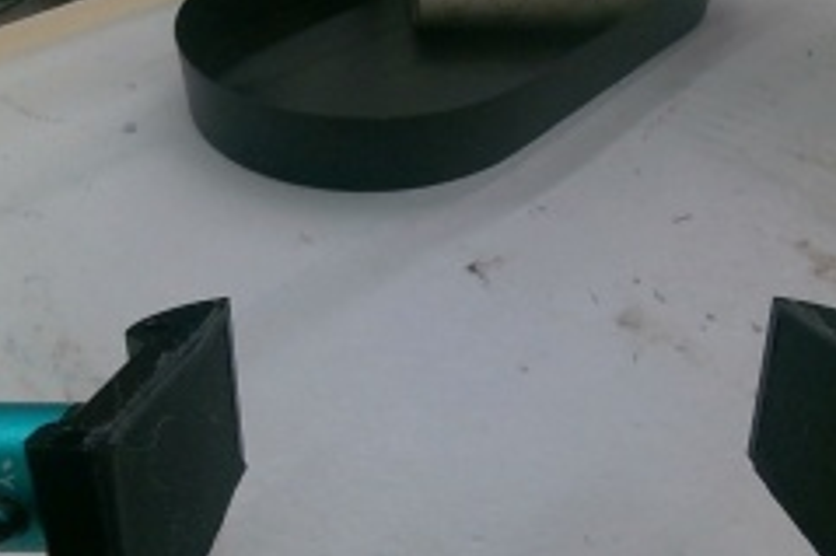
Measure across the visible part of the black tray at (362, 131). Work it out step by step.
True size ≈ 20.4 cm
Opposite edges: (183, 54), (652, 54)
Size in pixels = 652 - 183 = 469 px
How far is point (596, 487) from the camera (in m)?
0.191
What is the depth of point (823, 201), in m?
0.278
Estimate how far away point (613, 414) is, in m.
0.207
